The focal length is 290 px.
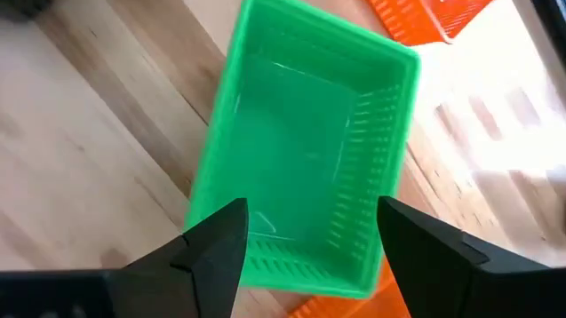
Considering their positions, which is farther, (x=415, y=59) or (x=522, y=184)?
(x=522, y=184)

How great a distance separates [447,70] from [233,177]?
0.231m

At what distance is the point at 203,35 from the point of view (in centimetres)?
21.4

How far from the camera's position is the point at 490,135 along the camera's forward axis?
0.960 ft

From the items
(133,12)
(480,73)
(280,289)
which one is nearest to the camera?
(280,289)

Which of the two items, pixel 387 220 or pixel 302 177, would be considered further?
pixel 302 177

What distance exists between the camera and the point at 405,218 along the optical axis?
0.276ft

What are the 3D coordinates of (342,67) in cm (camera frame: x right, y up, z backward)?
(4.3, 6.6, -20.8)

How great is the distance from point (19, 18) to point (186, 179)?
0.470 ft

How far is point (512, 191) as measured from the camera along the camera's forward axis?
30.3 centimetres

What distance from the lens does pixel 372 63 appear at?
0.191 m

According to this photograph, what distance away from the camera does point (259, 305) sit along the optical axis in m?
0.227

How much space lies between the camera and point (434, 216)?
10.81 inches

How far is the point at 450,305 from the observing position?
0.065 metres

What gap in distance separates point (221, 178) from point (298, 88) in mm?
92

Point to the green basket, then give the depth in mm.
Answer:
[305, 159], 230 mm

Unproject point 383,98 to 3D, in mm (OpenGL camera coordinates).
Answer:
(70, 43, -200)

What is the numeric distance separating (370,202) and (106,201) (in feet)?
0.585
